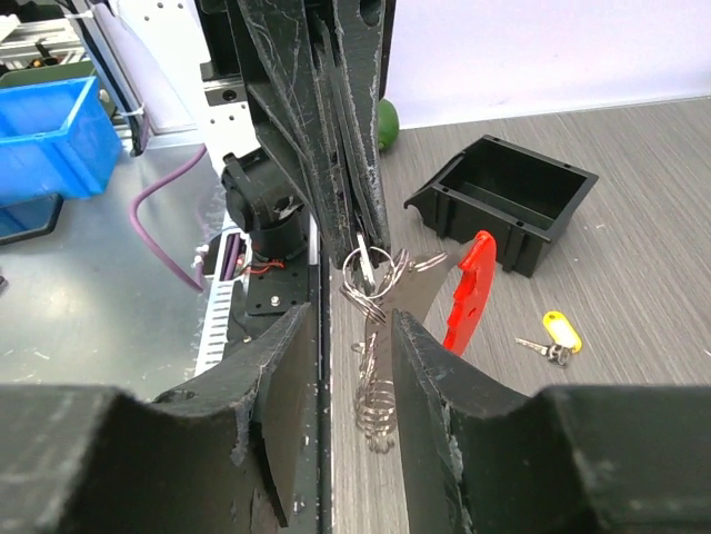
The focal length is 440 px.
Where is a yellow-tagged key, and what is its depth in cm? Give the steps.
Location: (559, 327)
Edge pixels: (549, 312), (575, 351)
Apparent size = sqrt((575 - 549)**2 + (351 - 312)**2) = 47 px
True size ~ 4.6 cm
Depth = focal length * true size / apparent size = 440 * 4.6 / 47 = 43.1 cm
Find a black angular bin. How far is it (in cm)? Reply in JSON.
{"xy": [500, 188], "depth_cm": 56.3}
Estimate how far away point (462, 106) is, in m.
0.748
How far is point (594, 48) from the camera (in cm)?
67.9
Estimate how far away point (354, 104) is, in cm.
13.8
